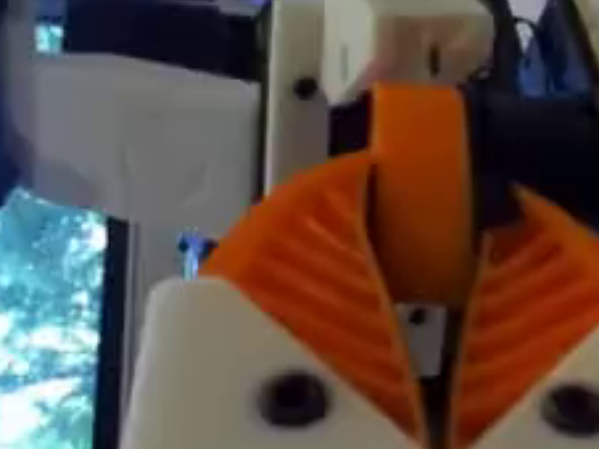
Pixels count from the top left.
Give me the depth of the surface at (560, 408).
The depth is 5.3 in.
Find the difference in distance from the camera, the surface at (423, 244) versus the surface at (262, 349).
Something like 1.0 in.
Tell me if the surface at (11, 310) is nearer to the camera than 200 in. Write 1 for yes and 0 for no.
1
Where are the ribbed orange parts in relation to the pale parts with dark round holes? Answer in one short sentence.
The ribbed orange parts are right next to the pale parts, just above them in the view.
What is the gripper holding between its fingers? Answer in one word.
Nothing
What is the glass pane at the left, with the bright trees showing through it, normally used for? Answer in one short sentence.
It is used to let in daylight and let people see outside.
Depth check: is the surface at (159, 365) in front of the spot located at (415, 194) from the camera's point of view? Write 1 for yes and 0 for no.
1
